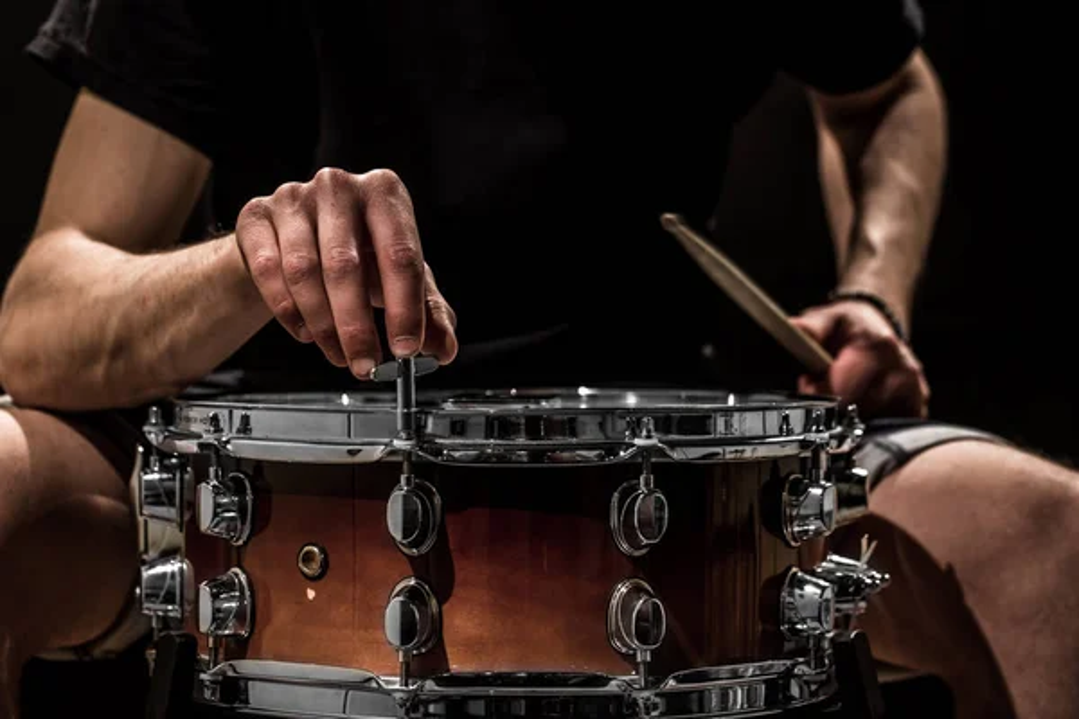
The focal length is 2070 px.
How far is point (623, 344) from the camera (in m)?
1.469
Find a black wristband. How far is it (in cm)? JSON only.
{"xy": [871, 302], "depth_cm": 151.4}
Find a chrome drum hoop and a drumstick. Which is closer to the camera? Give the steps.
Chrome drum hoop: pixel (511, 426), depth ~ 102.3 cm
Drumstick: pixel (749, 295), depth ~ 132.1 cm
Compare the depths: 102.3 < 132.1
Closer to the camera: chrome drum hoop
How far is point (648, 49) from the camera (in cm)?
148.8
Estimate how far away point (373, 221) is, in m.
0.980
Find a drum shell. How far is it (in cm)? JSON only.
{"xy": [504, 565], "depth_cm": 103.4}
